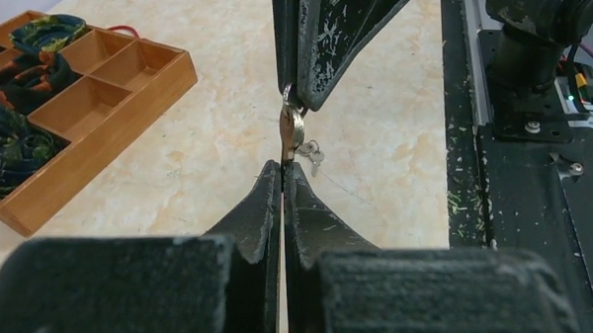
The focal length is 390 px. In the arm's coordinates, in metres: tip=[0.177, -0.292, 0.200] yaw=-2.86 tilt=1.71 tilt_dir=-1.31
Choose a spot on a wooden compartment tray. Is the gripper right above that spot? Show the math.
Wooden compartment tray: pixel (132, 77)
Going straight down, the gripper lands at: (284, 172)
Offset right in the image ≈ -0.237 m
Offset up in the image ≈ 0.330 m
Image right, in the arm's axes = (cos(yaw), sin(yaw)) = (cos(-2.86), sin(-2.86)) = (-0.961, -0.278)
Image up, in the arm's axes = (-sin(yaw), cos(yaw)) = (0.278, -0.961)
Move = offset right * image right + offset up * image up = -0.237 * (-0.961, -0.278) + 0.330 * (0.278, -0.961) = (0.319, -0.251) m
Target = tip + move = (0.177, -0.292) + (0.319, -0.251) = (0.496, -0.543) m
Distance to move = sqrt(0.319^2 + (-0.251)^2) = 0.406 m
Lined up (within 0.02 m)? 0.406 >= 0.02, so no
